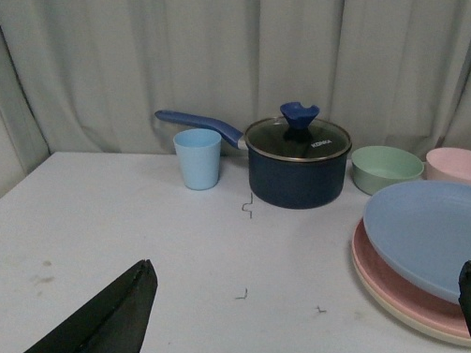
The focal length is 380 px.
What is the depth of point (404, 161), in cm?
65.4
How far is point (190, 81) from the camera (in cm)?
62.2
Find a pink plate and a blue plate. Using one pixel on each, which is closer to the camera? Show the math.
Pink plate: at (437, 317), depth ≈ 36.9 cm
Blue plate: at (427, 227), depth ≈ 48.5 cm
Depths: 36.9 < 48.5
Closer to the camera: pink plate
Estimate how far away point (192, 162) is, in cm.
58.6
